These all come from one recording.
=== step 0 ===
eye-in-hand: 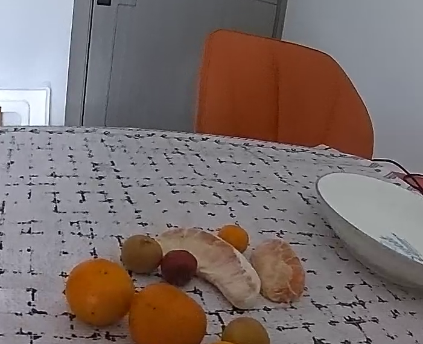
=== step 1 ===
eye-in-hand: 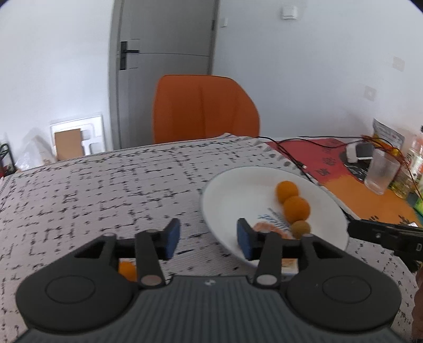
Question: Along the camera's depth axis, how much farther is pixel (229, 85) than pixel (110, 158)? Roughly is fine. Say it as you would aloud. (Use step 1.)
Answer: Four hundred four millimetres

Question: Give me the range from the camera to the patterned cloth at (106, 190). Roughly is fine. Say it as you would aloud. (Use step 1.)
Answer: Two hundred eighty-seven millimetres

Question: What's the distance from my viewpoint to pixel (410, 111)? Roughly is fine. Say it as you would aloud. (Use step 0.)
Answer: One thousand two hundred eighty-three millimetres

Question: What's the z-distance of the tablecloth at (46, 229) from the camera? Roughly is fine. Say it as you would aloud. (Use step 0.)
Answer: Three hundred seventeen millimetres

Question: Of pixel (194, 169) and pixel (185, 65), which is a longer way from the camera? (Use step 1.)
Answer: Pixel (185, 65)

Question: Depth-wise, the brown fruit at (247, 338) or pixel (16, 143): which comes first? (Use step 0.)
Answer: The brown fruit at (247, 338)

